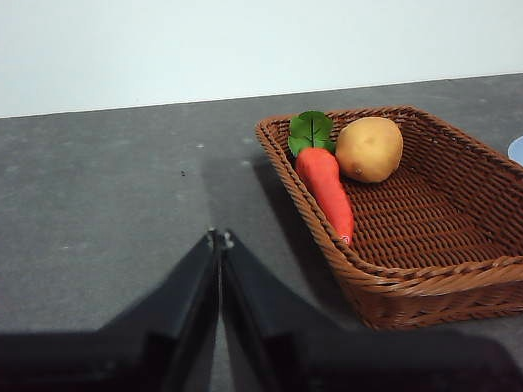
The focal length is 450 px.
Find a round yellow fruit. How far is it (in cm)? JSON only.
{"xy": [370, 142], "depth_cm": 44.0}
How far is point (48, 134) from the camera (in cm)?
67.9
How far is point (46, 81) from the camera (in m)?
0.74
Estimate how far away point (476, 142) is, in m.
0.42
